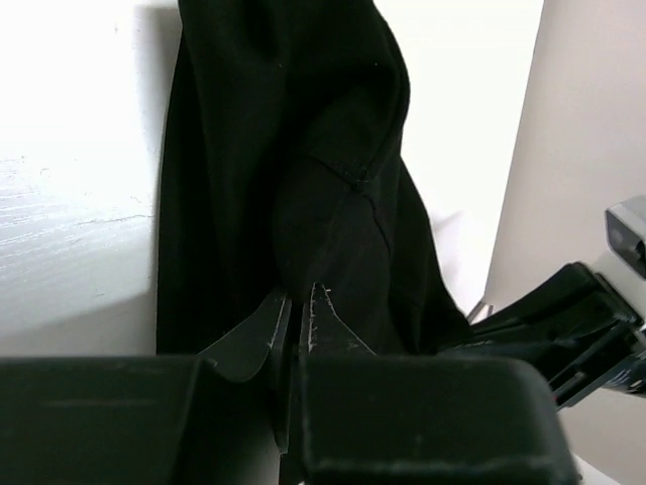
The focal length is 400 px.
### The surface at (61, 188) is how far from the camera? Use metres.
About 0.115 metres.

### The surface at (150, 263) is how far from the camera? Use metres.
About 0.146 metres.

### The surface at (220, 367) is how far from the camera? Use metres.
About 0.070 metres.

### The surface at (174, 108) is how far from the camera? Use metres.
About 0.136 metres.

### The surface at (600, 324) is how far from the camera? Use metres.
About 0.256 metres.

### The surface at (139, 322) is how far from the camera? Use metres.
About 0.149 metres.

